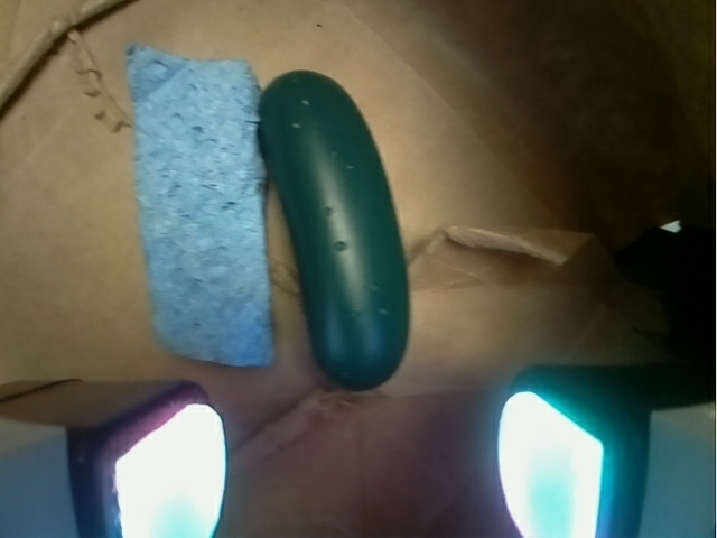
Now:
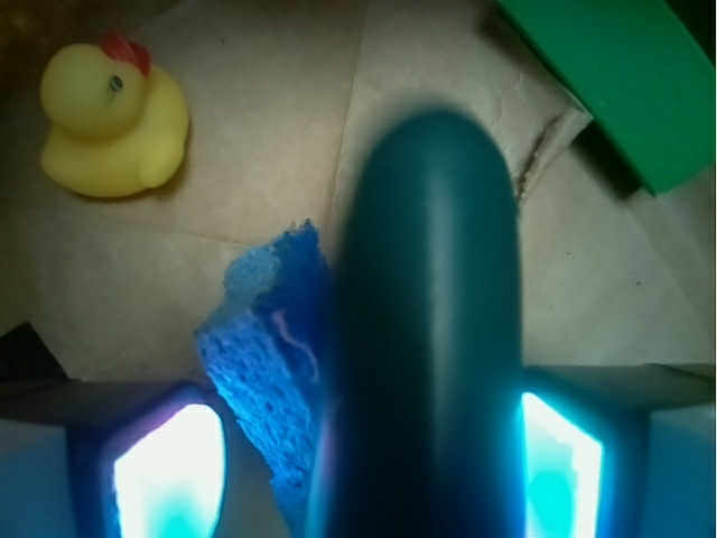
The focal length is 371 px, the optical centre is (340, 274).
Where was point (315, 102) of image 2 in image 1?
out of view
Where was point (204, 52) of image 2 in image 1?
out of view
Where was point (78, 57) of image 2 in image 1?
out of view
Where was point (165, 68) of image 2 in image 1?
out of view
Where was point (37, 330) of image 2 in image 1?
out of view
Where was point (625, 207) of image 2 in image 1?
out of view
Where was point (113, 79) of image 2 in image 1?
out of view
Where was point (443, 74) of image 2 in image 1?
out of view
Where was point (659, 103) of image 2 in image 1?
out of view
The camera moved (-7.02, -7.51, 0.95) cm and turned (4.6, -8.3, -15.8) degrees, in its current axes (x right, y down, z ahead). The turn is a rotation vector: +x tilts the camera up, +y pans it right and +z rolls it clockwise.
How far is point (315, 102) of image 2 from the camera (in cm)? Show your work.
In image 1: out of view, so can't triangulate
Estimated depth ~ 11.5 cm
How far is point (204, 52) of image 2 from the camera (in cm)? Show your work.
In image 1: out of view, so can't triangulate
Estimated depth ~ 11.5 cm
